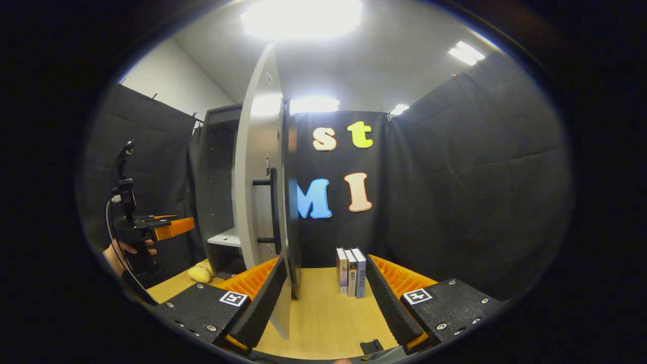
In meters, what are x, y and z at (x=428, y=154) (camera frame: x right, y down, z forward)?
(0.582, -0.195, 0.745)

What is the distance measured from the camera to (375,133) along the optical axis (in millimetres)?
1176

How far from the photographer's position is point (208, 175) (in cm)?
53.2

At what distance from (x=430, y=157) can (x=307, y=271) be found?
3.332 feet

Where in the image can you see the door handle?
[273, 205]

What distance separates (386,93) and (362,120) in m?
1.713

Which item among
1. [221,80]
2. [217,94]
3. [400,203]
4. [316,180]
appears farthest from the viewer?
[217,94]

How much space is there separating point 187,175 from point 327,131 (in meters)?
1.284

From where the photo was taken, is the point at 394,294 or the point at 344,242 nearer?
the point at 394,294

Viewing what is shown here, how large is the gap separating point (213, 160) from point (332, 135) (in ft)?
2.870

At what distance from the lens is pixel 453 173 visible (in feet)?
1.896

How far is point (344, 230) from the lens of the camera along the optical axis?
1024 millimetres

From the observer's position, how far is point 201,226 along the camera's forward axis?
0.460m

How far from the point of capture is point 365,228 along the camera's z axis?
102.3cm

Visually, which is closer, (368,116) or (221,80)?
(368,116)

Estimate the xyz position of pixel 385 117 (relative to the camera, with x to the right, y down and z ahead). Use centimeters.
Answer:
(53.6, -67.4, 121.2)

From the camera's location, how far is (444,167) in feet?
2.075

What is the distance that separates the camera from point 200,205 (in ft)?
1.542
